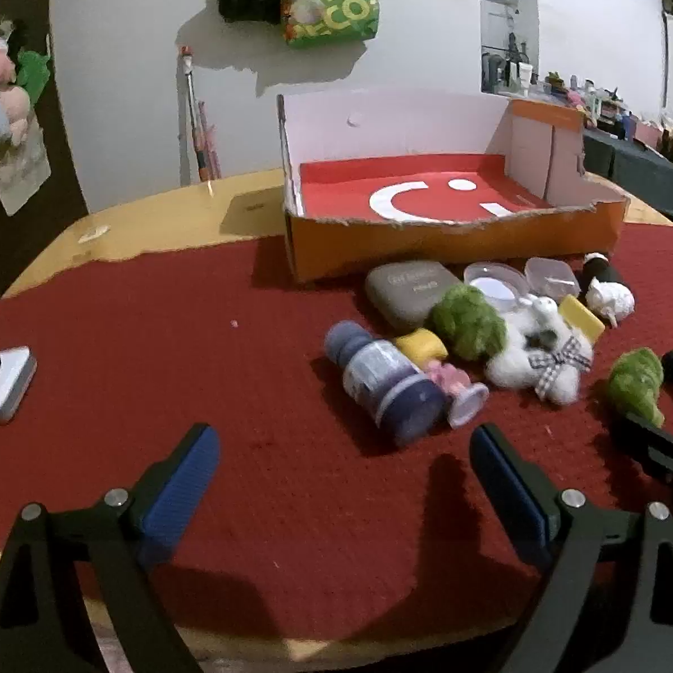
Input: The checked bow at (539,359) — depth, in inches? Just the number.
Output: 5.5
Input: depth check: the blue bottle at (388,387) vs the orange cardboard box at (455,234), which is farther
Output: orange cardboard box
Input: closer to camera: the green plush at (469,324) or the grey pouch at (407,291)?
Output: green plush
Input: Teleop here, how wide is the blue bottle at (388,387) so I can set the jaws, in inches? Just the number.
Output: 1.0
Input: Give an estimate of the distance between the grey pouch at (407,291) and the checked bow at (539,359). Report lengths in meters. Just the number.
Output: 0.075
